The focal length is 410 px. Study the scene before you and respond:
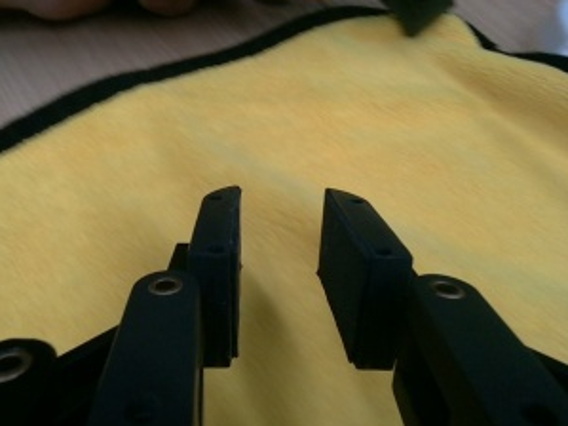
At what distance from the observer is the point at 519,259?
0.161 m

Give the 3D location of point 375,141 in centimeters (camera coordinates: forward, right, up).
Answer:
(17.7, 3.8, 3.0)

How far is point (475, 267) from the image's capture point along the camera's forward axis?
155 millimetres

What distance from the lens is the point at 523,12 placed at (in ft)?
0.816

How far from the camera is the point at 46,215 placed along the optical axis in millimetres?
132

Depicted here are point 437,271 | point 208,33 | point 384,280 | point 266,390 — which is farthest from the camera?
point 208,33

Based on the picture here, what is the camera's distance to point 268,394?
0.392 feet

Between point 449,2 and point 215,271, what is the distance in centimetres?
19.0

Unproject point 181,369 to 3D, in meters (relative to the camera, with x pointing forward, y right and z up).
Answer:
(0.050, -0.013, -0.019)

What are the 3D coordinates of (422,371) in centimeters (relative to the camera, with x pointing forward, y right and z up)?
(6.8, 2.2, -2.5)

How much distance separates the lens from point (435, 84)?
8.00 inches

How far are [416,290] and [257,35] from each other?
0.168 metres

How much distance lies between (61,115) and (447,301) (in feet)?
0.498

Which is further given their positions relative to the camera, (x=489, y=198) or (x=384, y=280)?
(x=489, y=198)

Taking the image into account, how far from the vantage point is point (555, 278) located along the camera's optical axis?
160 mm

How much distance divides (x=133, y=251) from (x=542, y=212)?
159 mm

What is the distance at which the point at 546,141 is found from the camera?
19.7cm

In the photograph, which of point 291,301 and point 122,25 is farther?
point 122,25

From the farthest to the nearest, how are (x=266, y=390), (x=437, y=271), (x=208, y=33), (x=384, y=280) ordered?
(x=208, y=33), (x=437, y=271), (x=266, y=390), (x=384, y=280)

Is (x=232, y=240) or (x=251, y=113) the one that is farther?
(x=251, y=113)

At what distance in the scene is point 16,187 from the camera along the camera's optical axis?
0.136 m

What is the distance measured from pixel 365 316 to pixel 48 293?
0.314 ft

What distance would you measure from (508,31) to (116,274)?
0.239 m
